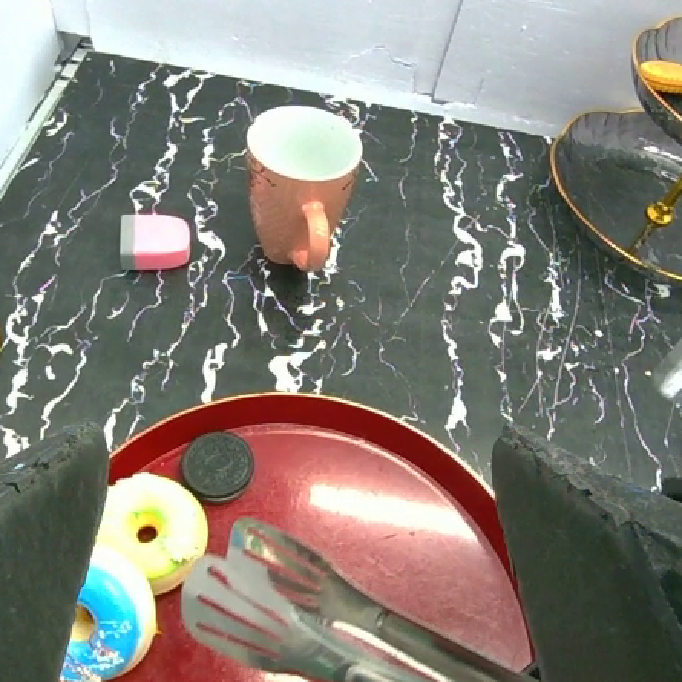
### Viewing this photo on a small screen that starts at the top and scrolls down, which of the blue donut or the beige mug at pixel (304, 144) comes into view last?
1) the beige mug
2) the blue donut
2

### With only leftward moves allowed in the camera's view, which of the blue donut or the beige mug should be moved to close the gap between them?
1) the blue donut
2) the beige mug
2

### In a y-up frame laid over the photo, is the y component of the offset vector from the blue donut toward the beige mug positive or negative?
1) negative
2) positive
2

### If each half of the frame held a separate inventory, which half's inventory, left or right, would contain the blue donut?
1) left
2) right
1

